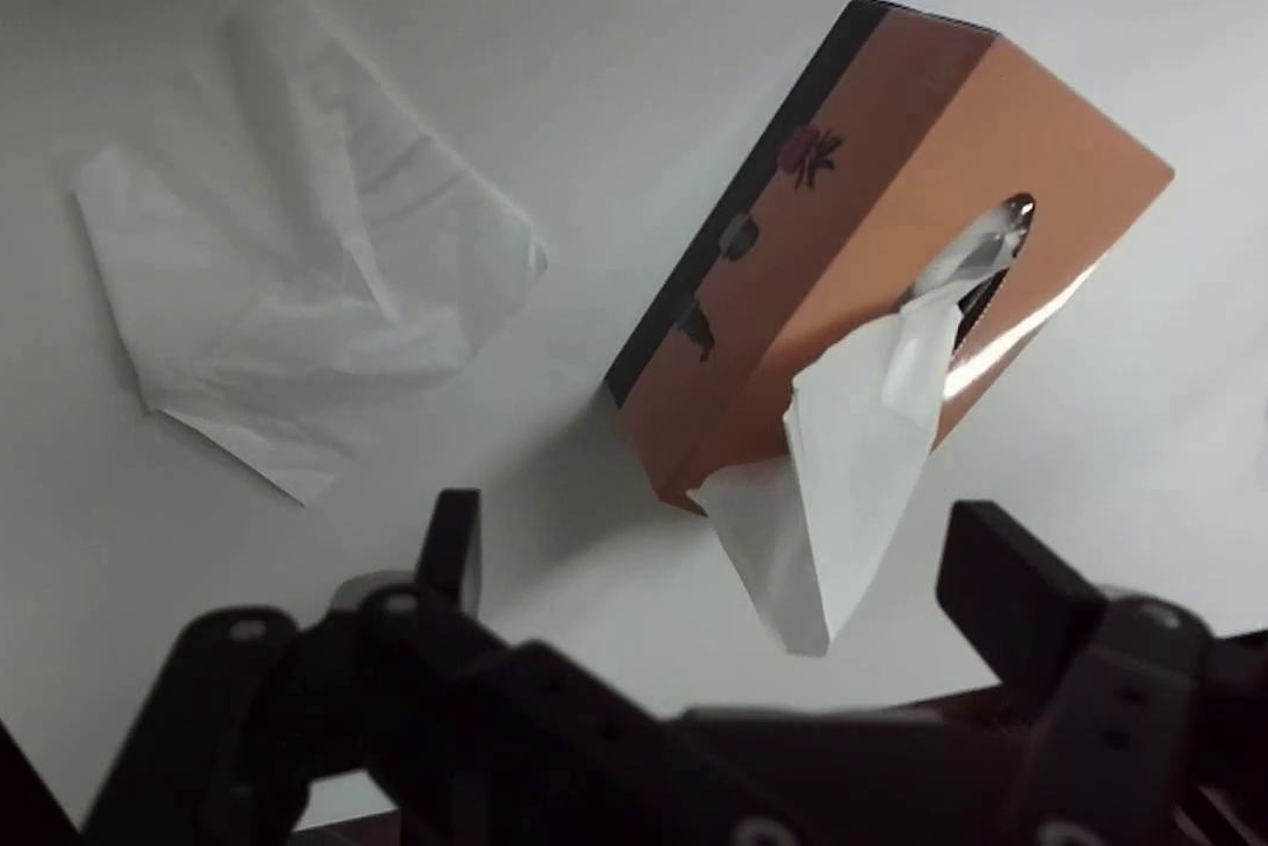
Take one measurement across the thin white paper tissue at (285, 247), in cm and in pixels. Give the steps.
Real size: about 21.2 cm
Opposite edges: (139, 390), (421, 116)
Apparent size = sqrt((421 - 139)^2 + (390 - 116)^2) = 393 px
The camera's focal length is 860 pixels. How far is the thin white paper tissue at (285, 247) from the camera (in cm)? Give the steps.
Distance = focal length * real size / apparent size = 860 * 21.2 / 393 = 46.4 cm
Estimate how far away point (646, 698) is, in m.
0.683
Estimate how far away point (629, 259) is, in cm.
47.5
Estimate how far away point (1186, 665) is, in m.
0.102
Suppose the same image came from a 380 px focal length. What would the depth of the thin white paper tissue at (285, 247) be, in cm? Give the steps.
Distance = focal length * real size / apparent size = 380 * 21.2 / 393 = 20.5 cm
